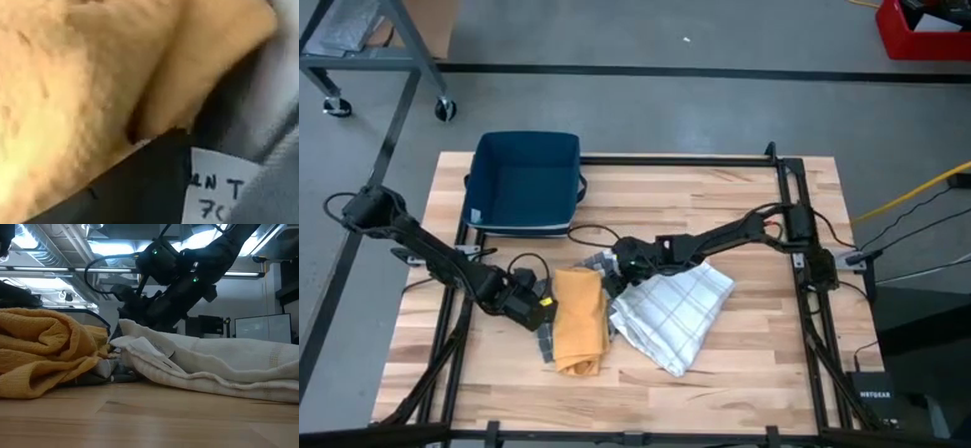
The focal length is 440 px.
Question: Let me know the depth of the point at 212,24. (Unit: inches)
Answer: 4.3 in

Question: Tell me how far it is between the point at 71,188 and the point at 170,91. (Unit: inches)
Answer: 1.3 in

Question: How far apart are the point at 212,24 and the point at 180,199 in real space, point to point (inches)?
Answer: 1.7 in

Question: Need depth of the point at 71,188 from the camera. (Unit: inches)
Answer: 4.2 in

Question: What's the distance from my viewpoint to the point at 154,203 (inches)?
Answer: 3.1 in

Question: What's the depth to the point at 167,91 (inches)?
Answer: 4.4 in

Question: Tell me how far into the scene the point at 182,124 sits, measured from the camera. (Unit: inches)
Answer: 4.5 in

Question: Need depth of the point at 170,91 from the camera. (Unit: inches)
Answer: 4.4 in

